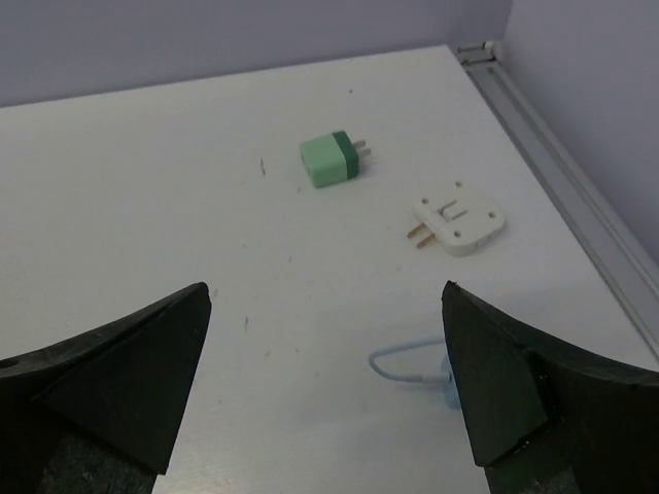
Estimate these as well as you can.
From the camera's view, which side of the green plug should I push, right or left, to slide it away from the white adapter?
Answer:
right
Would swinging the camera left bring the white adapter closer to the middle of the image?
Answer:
no
